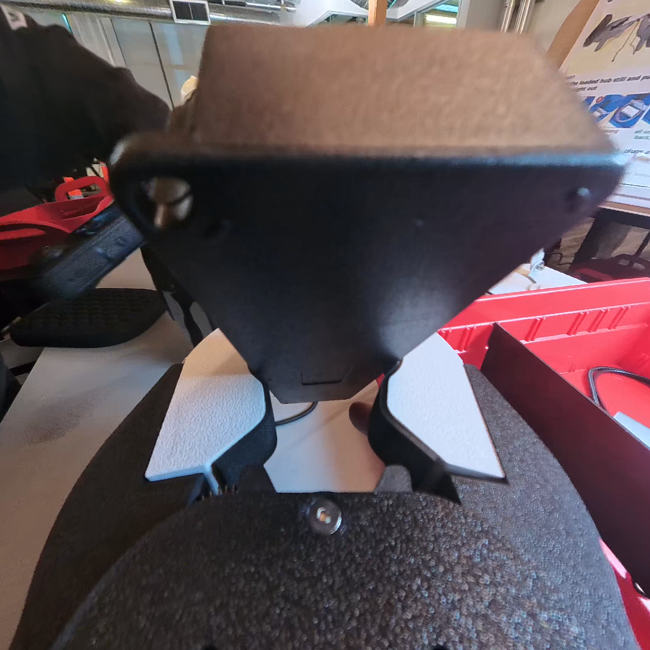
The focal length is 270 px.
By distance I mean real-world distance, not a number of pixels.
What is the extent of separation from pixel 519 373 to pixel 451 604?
8.88 inches

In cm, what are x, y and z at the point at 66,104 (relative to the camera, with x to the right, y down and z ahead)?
(-18.8, -16.1, 19.9)

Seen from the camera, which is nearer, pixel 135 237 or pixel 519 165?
pixel 519 165

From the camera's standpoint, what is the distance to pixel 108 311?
14.93 inches

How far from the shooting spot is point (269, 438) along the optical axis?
76mm

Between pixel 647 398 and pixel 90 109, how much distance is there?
53.9 centimetres

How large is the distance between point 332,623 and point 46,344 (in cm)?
47.5

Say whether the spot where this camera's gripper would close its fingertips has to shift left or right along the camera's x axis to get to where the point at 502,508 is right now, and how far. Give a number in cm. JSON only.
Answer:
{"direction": "right", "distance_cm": 3.6}

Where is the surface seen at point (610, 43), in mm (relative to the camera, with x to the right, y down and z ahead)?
(328, -323, 313)

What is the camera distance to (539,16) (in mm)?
3480

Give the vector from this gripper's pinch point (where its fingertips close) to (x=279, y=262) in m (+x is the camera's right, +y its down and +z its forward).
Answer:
(-0.007, -0.002, -0.101)

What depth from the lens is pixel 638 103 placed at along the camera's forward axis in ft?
0.95

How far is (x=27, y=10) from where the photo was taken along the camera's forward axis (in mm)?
3796

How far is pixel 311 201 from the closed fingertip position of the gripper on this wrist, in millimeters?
111

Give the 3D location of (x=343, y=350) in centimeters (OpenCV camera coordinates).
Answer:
(0.5, 0.7, 7.7)

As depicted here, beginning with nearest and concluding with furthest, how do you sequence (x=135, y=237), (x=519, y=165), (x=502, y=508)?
(x=519, y=165) → (x=502, y=508) → (x=135, y=237)

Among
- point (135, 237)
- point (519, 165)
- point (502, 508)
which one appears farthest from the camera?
point (135, 237)

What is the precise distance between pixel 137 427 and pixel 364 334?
63mm

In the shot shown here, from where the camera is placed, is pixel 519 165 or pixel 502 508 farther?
pixel 502 508

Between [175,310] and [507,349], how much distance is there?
31.4cm

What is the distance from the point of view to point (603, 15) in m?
0.32

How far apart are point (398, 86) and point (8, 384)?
45.7 cm

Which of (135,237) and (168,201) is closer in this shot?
(168,201)

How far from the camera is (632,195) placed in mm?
280

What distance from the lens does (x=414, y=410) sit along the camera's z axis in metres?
0.07

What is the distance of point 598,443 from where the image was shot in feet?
0.54

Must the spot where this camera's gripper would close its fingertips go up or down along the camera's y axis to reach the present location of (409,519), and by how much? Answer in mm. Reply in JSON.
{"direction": "down", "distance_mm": 43}
